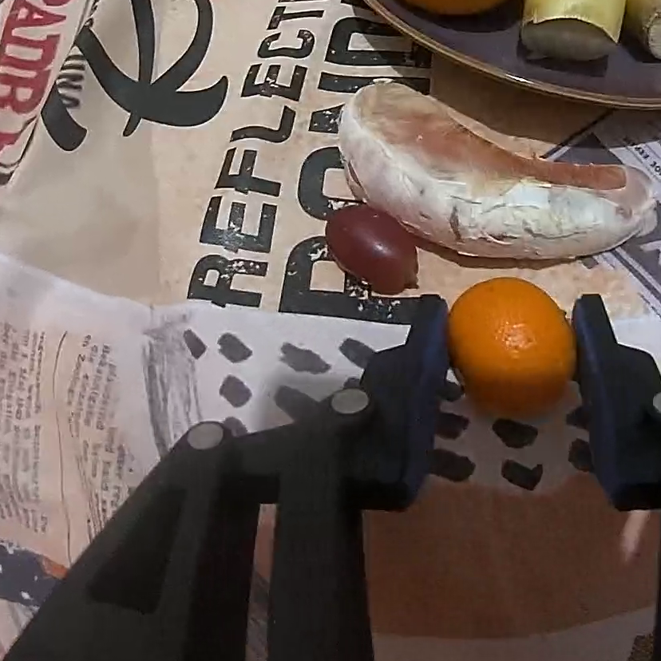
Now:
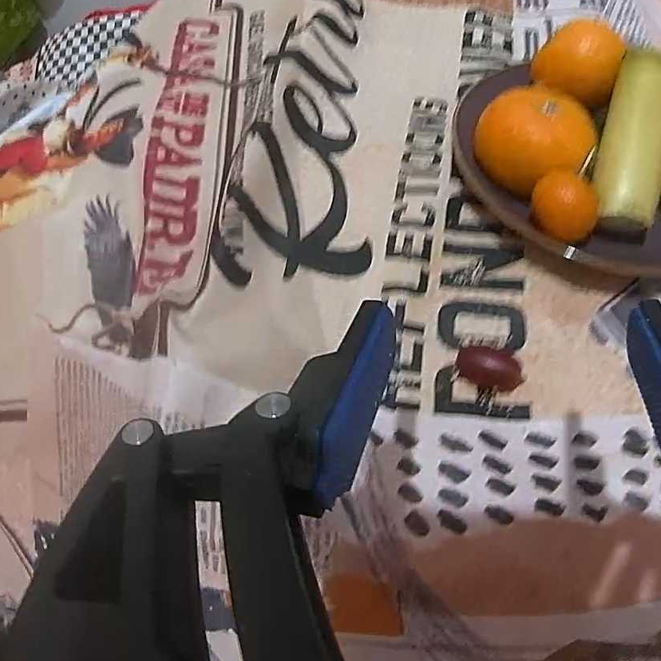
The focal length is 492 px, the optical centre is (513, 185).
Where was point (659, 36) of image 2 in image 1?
out of view
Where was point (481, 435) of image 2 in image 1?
[345, 346]
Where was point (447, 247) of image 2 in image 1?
[325, 80]
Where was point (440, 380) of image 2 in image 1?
[294, 261]
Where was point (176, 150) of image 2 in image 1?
[41, 9]
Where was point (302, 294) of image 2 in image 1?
[140, 151]
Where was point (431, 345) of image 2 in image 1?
[288, 209]
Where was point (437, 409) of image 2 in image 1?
[285, 305]
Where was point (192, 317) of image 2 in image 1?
[11, 189]
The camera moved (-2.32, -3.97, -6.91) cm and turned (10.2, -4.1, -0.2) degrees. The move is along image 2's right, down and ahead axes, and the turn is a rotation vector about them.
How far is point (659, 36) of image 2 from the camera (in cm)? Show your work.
In image 1: out of view, so can't triangulate
Estimated depth: about 40.1 cm
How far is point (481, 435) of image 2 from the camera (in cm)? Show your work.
In image 1: (345, 346)
Lens distortion: too large to triangulate
Estimated depth: about 18.3 cm
